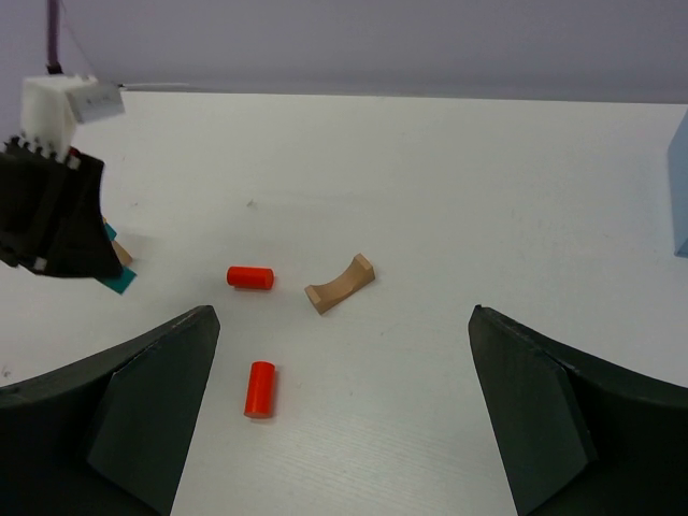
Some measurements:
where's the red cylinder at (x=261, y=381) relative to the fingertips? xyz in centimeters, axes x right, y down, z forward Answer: (-7.5, 9.8, 25.4)
